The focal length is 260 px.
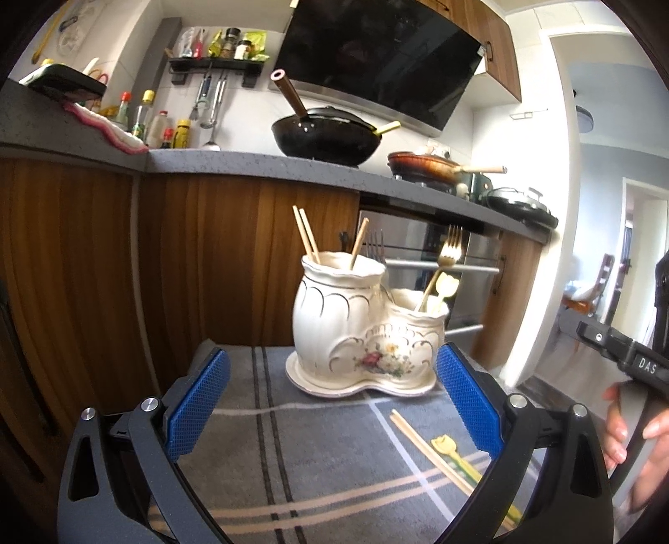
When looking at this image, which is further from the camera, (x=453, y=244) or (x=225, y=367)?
(x=453, y=244)

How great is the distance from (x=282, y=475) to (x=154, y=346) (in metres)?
0.469

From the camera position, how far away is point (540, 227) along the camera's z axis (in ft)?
2.799

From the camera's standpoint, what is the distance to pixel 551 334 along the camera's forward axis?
1097 millimetres

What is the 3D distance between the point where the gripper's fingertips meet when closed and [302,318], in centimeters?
11.8

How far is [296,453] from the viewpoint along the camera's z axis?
7.43 inches

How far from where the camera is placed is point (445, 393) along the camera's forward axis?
29.4cm

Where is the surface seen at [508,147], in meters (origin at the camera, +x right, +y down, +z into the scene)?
(0.958, -0.708, 1.051)

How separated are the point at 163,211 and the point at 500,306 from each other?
1.144 m

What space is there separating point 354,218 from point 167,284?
42.3 cm

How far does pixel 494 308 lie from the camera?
874 millimetres

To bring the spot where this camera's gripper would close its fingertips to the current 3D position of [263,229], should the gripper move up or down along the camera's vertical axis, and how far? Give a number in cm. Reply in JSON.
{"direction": "up", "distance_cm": 12.7}

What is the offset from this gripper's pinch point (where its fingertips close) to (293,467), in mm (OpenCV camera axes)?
(-35, 127, 43)

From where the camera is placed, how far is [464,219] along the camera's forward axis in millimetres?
779

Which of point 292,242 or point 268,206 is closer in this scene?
point 268,206

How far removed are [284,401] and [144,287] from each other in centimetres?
39.4

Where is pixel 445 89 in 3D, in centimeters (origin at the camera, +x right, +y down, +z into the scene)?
(53.6, -91.1, 92.5)

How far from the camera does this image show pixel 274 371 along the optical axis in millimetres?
298

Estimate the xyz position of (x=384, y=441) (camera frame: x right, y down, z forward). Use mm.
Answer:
(50, 164, 215)

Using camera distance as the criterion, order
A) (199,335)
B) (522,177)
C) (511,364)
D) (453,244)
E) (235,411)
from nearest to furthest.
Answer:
(235,411)
(453,244)
(199,335)
(522,177)
(511,364)

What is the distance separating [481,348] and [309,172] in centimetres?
95.2

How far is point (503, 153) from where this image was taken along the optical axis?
42.99 inches

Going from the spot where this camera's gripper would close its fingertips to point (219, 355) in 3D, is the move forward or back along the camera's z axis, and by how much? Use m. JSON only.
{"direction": "back", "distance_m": 0.033}

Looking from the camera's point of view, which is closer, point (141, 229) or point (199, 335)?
point (141, 229)

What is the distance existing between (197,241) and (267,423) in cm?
36.8

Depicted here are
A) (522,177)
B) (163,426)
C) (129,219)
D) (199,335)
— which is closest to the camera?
(163,426)

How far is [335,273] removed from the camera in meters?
0.224
